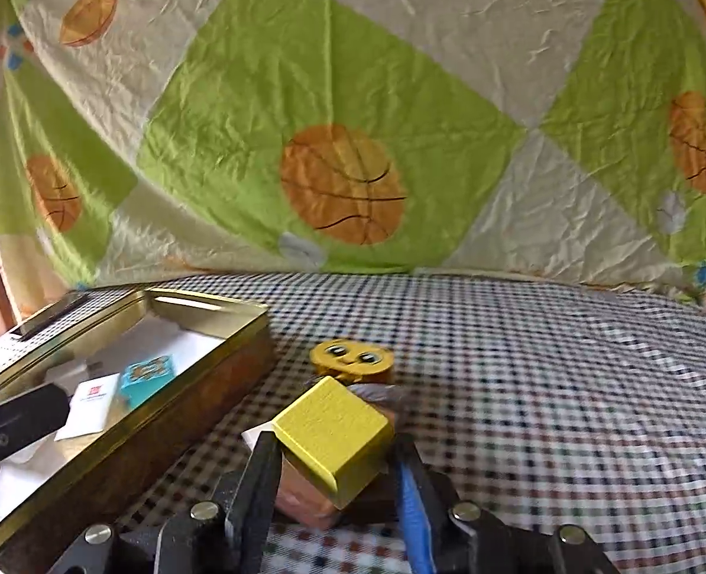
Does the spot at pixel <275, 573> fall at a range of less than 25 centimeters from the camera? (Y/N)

Y

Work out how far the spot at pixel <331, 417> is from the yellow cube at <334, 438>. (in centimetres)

The distance is about 0.7 centimeters.

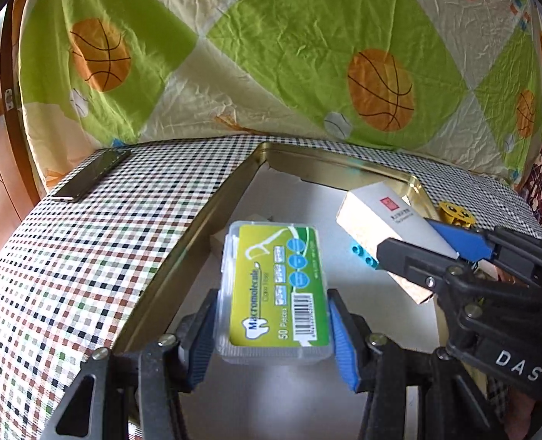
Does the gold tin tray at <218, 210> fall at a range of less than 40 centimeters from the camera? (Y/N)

Y

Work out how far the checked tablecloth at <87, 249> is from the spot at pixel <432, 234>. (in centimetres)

The distance is about 29.2 centimeters.

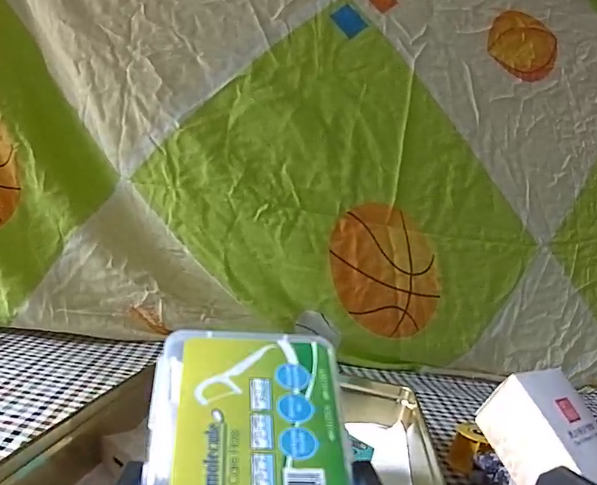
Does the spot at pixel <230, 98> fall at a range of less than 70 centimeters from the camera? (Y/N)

Y

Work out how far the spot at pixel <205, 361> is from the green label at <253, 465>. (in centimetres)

The distance is about 3.4 centimeters.

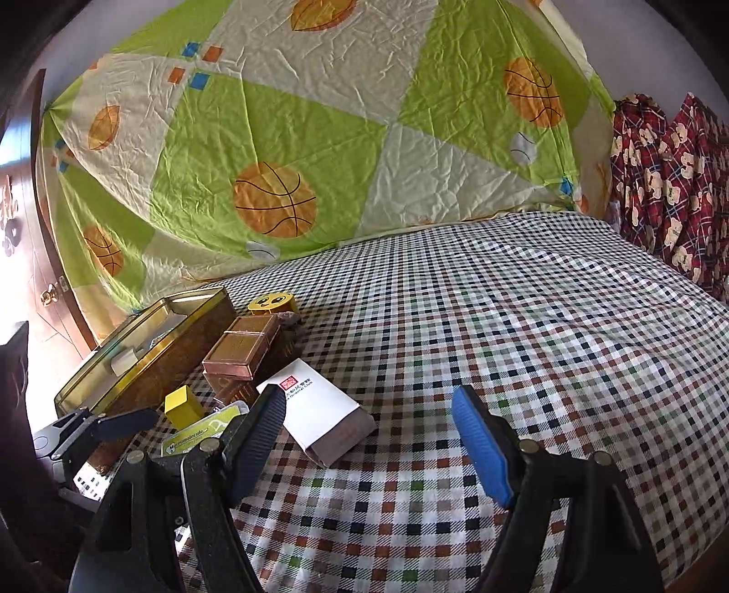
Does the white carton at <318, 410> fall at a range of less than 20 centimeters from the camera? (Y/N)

Y

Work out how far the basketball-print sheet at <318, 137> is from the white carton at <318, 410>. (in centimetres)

The distance is about 44.3 centimeters.

